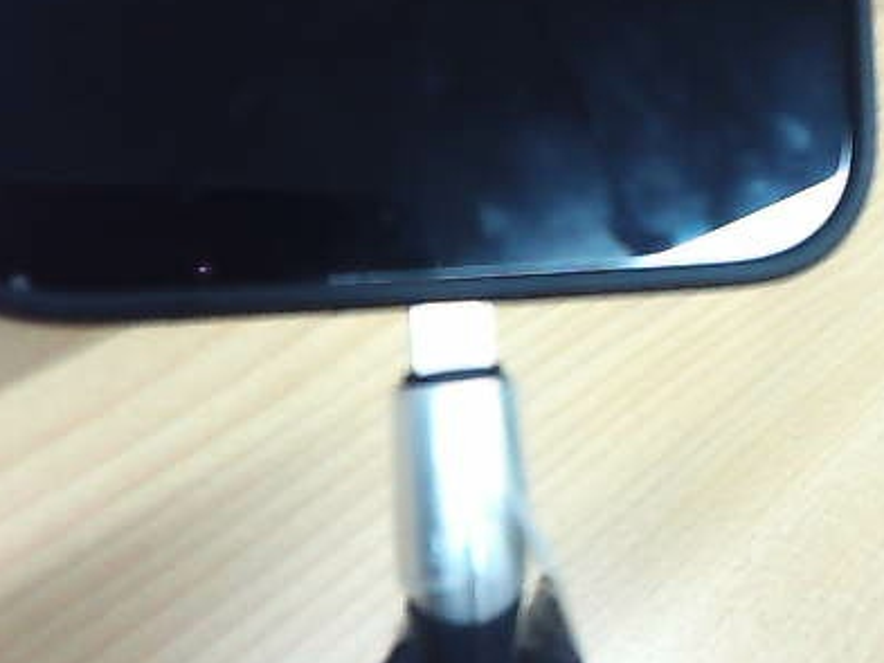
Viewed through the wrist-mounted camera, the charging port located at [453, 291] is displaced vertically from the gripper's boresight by 34 mm up.
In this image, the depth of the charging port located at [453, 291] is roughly 81 mm.
